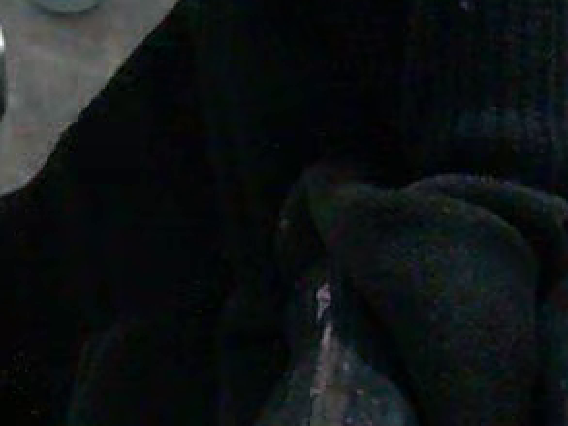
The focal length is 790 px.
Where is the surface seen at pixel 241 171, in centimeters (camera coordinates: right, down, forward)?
(-0.6, -0.6, 11.3)

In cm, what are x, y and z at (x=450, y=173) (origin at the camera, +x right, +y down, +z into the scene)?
(1.6, -0.4, 7.6)

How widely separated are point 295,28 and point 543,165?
42 millimetres

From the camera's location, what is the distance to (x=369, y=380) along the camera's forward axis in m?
0.060

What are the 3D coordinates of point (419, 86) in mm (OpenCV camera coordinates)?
(14, -13, 81)

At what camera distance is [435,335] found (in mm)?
60

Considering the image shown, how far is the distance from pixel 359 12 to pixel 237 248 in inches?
1.60

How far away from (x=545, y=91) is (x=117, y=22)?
0.884 m

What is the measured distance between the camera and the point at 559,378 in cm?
6.1

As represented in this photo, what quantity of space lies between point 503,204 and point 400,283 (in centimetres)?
1.4

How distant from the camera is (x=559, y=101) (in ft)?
0.247

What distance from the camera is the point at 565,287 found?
0.071 m

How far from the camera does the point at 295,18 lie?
0.336 ft

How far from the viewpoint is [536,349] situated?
6.3 centimetres

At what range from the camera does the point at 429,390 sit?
0.193ft

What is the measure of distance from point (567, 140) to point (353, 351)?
0.031 meters

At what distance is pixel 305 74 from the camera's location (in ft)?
0.339

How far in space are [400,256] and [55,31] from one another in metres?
0.887
